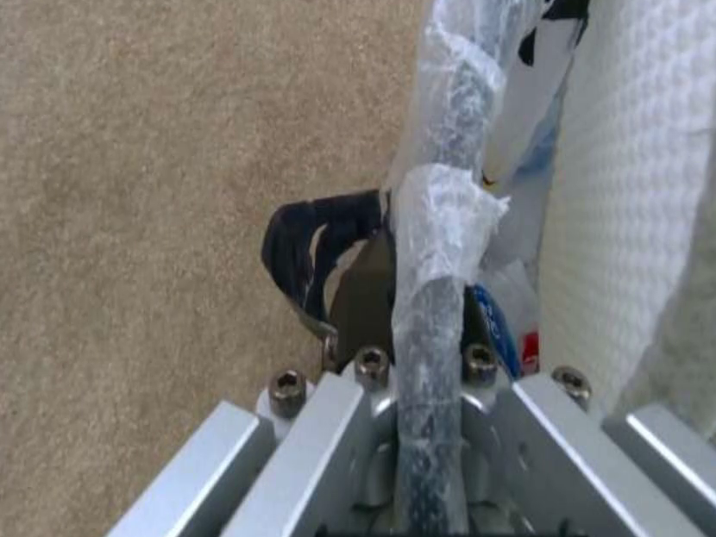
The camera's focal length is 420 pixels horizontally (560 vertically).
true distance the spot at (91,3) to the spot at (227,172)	15.4 cm
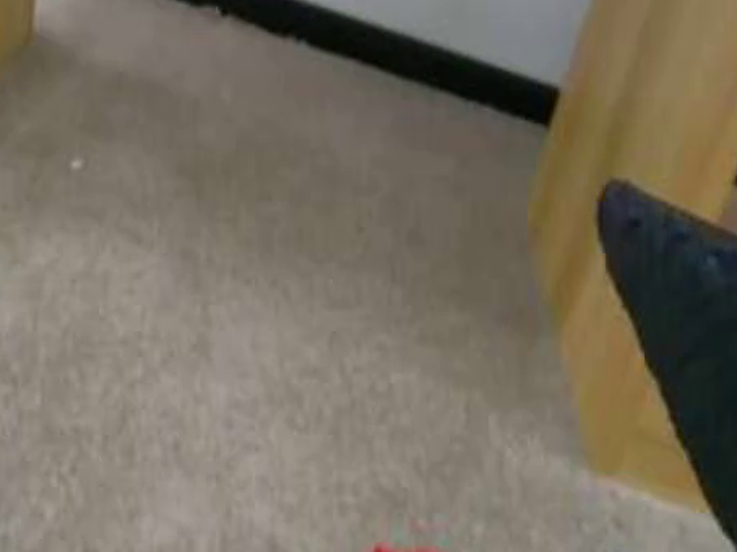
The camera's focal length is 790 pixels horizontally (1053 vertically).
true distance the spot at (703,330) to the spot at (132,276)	61.6 cm
